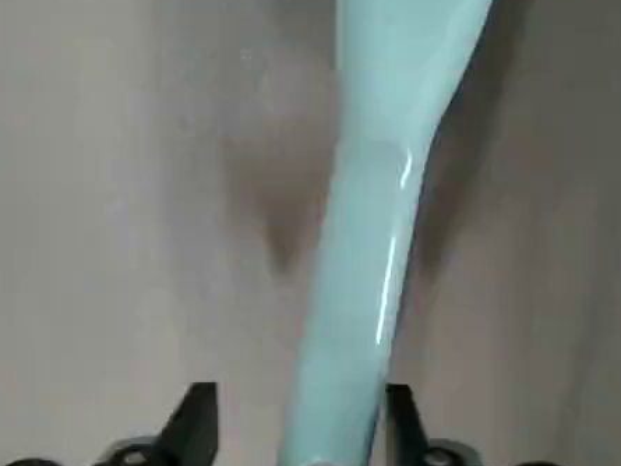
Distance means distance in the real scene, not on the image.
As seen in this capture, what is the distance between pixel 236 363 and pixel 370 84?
0.13 m

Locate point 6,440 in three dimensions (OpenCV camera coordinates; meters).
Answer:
(-0.131, 0.089, 0.237)

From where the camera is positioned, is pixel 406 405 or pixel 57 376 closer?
pixel 406 405

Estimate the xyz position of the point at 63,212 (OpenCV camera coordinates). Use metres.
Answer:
(-0.090, -0.007, 0.200)

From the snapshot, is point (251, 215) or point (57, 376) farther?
point (57, 376)

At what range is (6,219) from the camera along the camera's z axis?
203 mm

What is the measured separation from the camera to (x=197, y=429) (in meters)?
0.13

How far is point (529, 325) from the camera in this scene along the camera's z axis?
19.6 centimetres

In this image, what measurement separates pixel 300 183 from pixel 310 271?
0.03 m

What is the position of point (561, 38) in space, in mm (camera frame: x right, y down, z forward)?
(78, -60, 164)

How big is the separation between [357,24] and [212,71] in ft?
0.21

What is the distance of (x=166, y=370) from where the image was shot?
217 mm

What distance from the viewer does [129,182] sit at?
194mm

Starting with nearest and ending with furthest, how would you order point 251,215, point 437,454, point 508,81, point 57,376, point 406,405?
point 437,454
point 406,405
point 508,81
point 251,215
point 57,376

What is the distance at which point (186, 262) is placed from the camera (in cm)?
20.1

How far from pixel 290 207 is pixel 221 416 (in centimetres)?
9.5

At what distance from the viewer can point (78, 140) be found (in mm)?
190

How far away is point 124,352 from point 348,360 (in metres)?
0.11

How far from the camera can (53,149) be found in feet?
0.63

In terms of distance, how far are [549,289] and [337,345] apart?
0.09m

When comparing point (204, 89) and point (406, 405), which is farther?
point (204, 89)

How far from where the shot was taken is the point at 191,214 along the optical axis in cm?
19.5

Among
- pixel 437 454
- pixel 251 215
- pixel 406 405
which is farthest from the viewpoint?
pixel 251 215
